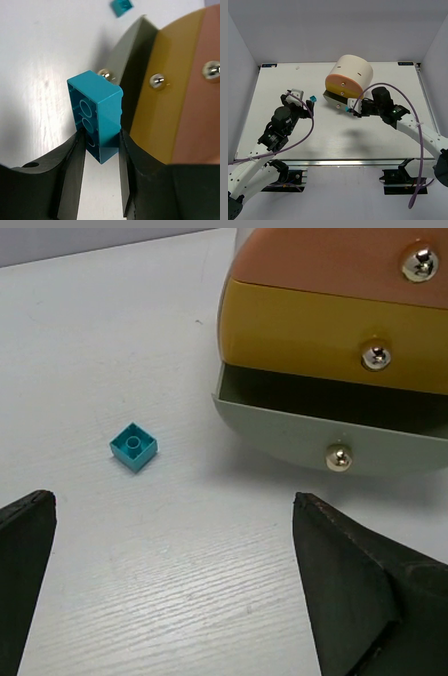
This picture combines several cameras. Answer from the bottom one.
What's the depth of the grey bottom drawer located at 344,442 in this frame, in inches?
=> The grey bottom drawer located at 344,442 sits about 14.7in away.
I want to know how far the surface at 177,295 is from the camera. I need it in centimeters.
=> 55.2cm.
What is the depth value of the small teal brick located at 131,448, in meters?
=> I'd say 0.410m.
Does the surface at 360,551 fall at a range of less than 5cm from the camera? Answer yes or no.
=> no
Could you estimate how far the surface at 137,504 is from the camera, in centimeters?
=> About 40.5cm from the camera.
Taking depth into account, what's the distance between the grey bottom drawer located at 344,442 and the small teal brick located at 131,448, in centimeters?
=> The distance is about 18.6cm.
